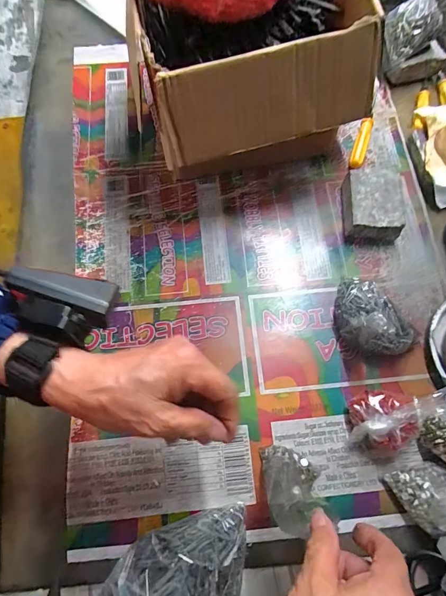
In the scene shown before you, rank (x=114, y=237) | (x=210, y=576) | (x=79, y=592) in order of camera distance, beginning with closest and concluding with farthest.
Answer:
1. (x=210, y=576)
2. (x=79, y=592)
3. (x=114, y=237)

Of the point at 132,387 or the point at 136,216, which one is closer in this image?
the point at 132,387

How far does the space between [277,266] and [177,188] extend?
0.16m

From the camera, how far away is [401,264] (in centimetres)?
39.2

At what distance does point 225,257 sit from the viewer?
0.40m

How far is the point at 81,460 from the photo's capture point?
0.32m

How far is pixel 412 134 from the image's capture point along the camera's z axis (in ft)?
1.41

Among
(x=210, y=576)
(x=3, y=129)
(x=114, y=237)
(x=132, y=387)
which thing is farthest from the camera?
(x=3, y=129)

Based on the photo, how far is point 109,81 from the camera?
481 millimetres

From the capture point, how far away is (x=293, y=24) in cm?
35.7

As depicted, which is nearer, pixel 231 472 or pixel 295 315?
pixel 231 472

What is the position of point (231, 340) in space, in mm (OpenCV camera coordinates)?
(10, 47, 365)

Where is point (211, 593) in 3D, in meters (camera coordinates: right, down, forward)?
(-0.008, 0.217, 0.243)

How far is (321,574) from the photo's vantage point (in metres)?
0.19

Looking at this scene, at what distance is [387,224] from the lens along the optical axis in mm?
378

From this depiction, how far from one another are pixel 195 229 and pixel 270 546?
0.33 meters

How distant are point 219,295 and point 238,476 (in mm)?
185

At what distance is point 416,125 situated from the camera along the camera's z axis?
1.417 feet

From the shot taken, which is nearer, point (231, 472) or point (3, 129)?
point (231, 472)

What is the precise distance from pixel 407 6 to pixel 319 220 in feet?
0.95

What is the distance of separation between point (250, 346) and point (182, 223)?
0.17m

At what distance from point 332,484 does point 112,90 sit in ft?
1.81

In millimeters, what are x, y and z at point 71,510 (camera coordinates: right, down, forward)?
(-142, 199, 313)
